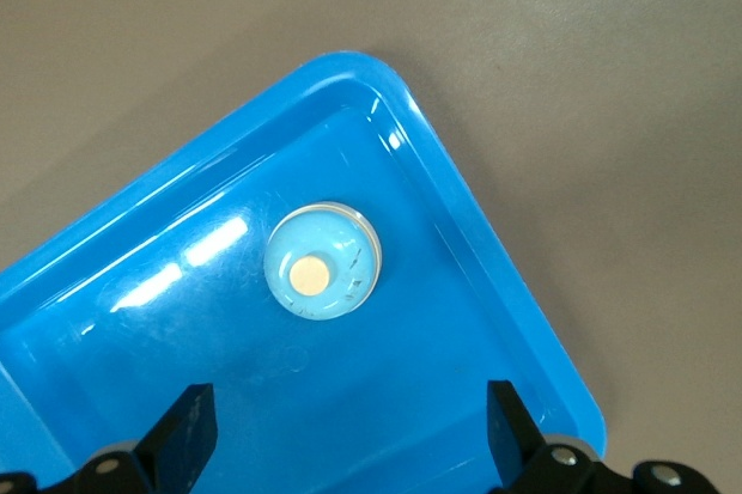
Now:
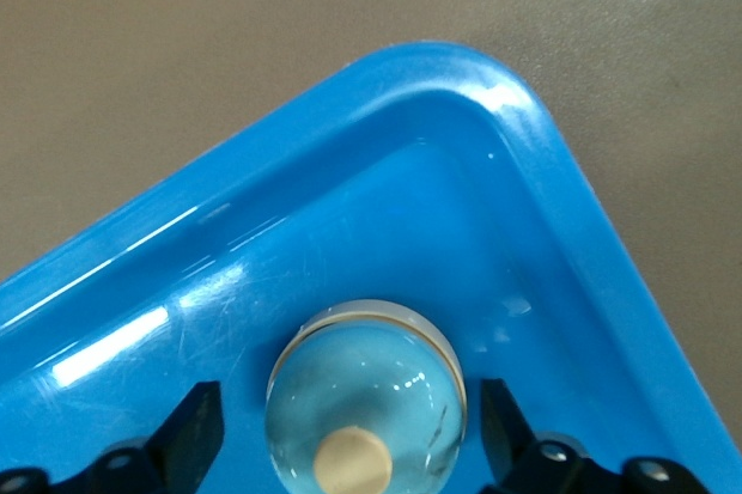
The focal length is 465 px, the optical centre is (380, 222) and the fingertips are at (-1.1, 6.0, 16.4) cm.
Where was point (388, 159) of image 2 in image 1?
[328, 119]
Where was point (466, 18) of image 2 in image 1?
[375, 32]
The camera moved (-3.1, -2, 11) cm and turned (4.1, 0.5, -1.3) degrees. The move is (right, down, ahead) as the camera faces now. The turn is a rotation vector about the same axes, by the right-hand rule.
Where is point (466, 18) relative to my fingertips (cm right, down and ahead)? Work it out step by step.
Match in image 1: (375, 32)
Lens distortion: small
With the camera's turn undone = (375, 32) rotated by (-4.1, -0.5, 1.3) degrees = (375, 70)
Parallax in x = 375 - 466 = -91 px
Pixels from centre = 375 - 380 = -5 px
Depth = (focal length * move right - pixels from centre * move ahead) / parallax = (465 * (-3.1) - (-5) * 11) / (-91) = (-1441.5 - (-55)) / (-91) = -1386.5 / (-91) = 15.2 cm
Right of the camera = (x - centre x) * depth / focal length = (466 - 380) * 15.2 / 465 = 2.8 cm
Down from the camera = (y - centre y) * depth / focal length = (18 - 222) * 15.2 / 465 = -6.7 cm
From the fingertips = (right, down, depth) - fingertips = (2.8, -6.7, 15.2) - (-1.1, 6.0, 16.4) = (3.9, -12.7, -1.2) cm
If I closed now, would that point be between the fingertips? no
